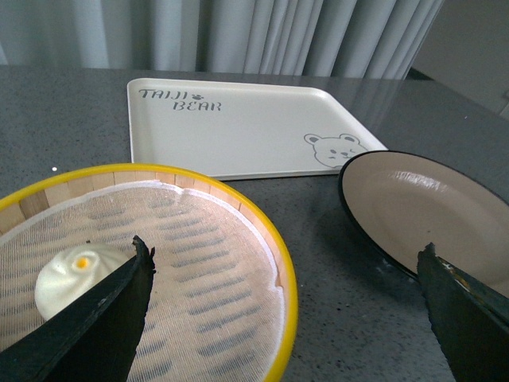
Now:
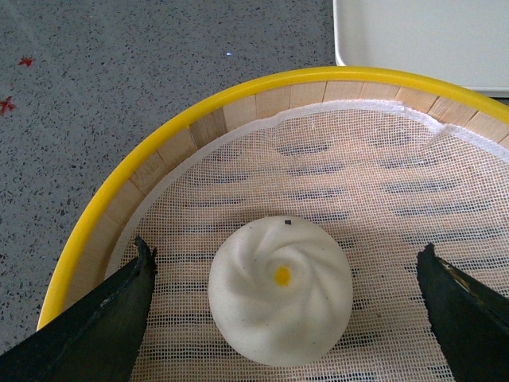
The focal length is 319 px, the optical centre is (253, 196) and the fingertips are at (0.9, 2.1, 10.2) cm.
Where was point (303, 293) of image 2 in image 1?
[95, 269]
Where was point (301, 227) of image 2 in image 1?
[98, 244]
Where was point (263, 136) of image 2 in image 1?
[77, 209]
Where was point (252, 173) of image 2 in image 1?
[70, 232]
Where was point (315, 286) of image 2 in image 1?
[102, 265]
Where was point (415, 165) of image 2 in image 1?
[176, 214]
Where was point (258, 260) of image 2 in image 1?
[67, 261]
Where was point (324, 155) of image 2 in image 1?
[121, 216]
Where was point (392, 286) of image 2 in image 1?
[164, 275]
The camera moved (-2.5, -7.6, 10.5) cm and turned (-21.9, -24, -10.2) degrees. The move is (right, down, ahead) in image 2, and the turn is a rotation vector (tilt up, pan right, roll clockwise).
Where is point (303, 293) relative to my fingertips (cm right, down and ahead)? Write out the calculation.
Same point in image 1: (95, 269)
Lens distortion: small
Corrected for the turn = (95, 269) rotated by (21.9, 24, 10.2) degrees = (242, 128)
Disparity in y = 128 - 293 = -165 px
Pixels from centre = 128 - 196 = -68 px
Depth = (focal length * move down - pixels from centre * move ahead) / disparity = (319 * (-7.6) - (-68) * 10.5) / (-165) = (-2424.4 - (-714)) / (-165) = -1710.4 / (-165) = 10.4 cm
Right of the camera = (x - centre x) * depth / focal length = (303 - 253) * 10.4 / 319 = 1.6 cm
Down from the camera = (y - centre y) * depth / focal length = (293 - 196) * 10.4 / 319 = 3.2 cm
From the fingertips = (right, down, depth) - fingertips = (1.6, 3.2, 10.4) - (0.9, 2.1, 10.2) = (0.7, 1.1, 0.2) cm
Between the fingers? maybe
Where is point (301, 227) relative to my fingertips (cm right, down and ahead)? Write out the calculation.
Same point in image 1: (98, 244)
Lens distortion: small
Corrected for the turn = (98, 244) rotated by (21.9, 24, 10.2) degrees = (246, 106)
Disparity in y = 106 - 227 = -121 px
Pixels from centre = 106 - 196 = -90 px
Depth = (focal length * move down - pixels from centre * move ahead) / disparity = (319 * (-7.6) - (-90) * 10.5) / (-121) = (-2424.4 - (-945)) / (-121) = -1479.4 / (-121) = 12.2 cm
Right of the camera = (x - centre x) * depth / focal length = (301 - 253) * 12.2 / 319 = 1.8 cm
Down from the camera = (y - centre y) * depth / focal length = (227 - 196) * 12.2 / 319 = 1.2 cm
From the fingertips = (right, down, depth) - fingertips = (1.8, 1.2, 12.2) - (0.9, 2.1, 10.2) = (0.9, -0.9, 2.0) cm
Between the fingers? no
